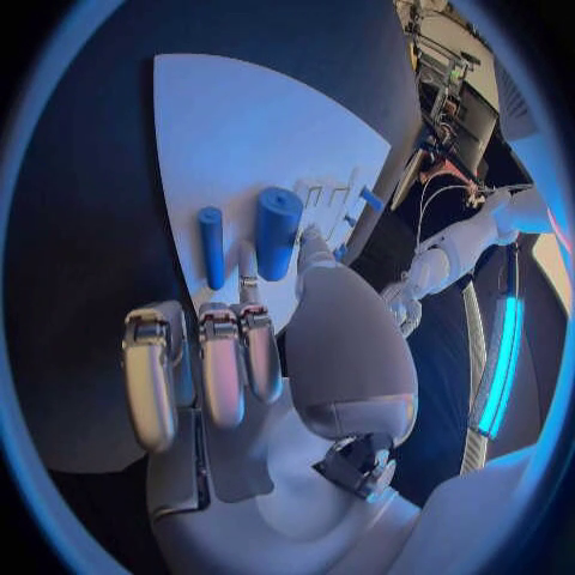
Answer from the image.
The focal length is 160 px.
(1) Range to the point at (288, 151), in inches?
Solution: 4.2 inches.
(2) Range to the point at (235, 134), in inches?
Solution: 2.9 inches.
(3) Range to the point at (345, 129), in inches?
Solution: 5.1 inches.
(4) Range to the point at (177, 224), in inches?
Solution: 3.2 inches.
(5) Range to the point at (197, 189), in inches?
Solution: 3.1 inches.
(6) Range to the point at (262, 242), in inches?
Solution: 4.8 inches.
